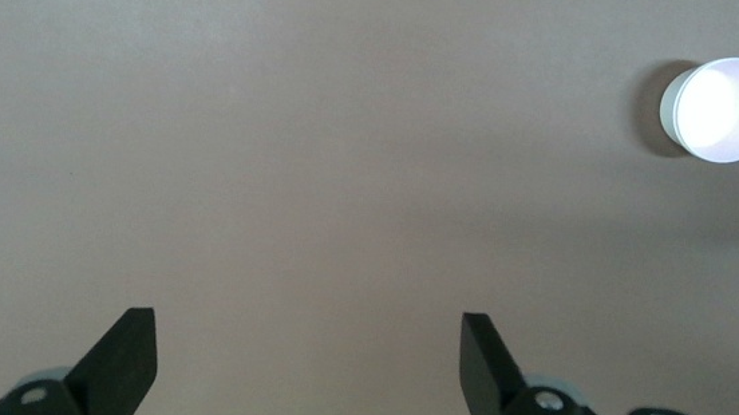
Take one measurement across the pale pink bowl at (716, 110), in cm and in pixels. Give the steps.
True size ≈ 11.7 cm
Opposite edges: (712, 60), (712, 162)
Size in the image = 162 - 60 = 102 px
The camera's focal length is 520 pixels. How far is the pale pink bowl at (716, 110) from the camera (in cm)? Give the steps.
Distance = focal length × true size / size in the image = 520 × 11.7 / 102 = 59.6 cm
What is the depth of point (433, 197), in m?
0.642
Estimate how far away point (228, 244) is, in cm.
64.7
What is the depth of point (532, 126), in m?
0.632
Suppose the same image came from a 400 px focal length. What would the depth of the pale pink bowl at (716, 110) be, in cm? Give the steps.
Distance = focal length × true size / size in the image = 400 × 11.7 / 102 = 45.9 cm
